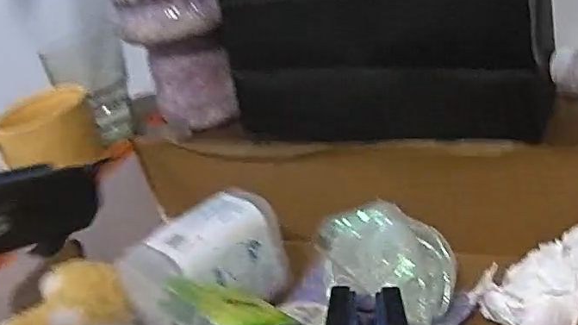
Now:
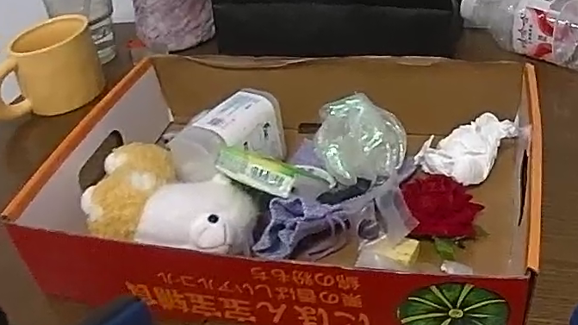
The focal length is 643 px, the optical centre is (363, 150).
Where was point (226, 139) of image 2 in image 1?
[185, 267]
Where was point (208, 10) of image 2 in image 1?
[230, 79]
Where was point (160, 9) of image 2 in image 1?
[177, 78]
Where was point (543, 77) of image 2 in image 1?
out of view
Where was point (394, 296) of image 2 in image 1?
out of view
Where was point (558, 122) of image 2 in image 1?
out of view
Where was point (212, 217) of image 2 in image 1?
out of view
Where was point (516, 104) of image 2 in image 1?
out of view
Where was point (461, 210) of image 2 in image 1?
out of view
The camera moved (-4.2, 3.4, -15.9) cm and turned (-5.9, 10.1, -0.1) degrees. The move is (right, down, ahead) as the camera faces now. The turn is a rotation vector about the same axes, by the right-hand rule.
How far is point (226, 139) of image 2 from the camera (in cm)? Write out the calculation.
Match in image 1: (185, 267)
Lens distortion: too large to triangulate
Estimated depth ≈ 44.3 cm
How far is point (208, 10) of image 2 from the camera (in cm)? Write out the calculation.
Match in image 1: (230, 79)
Lens distortion: too large to triangulate
Estimated depth ≈ 72.3 cm
